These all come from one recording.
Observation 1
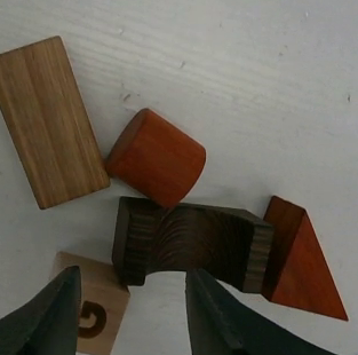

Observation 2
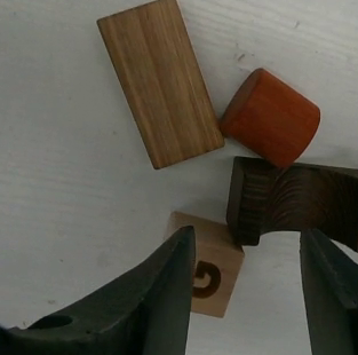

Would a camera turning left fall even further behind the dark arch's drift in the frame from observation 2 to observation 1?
no
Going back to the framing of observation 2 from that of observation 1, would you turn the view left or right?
left
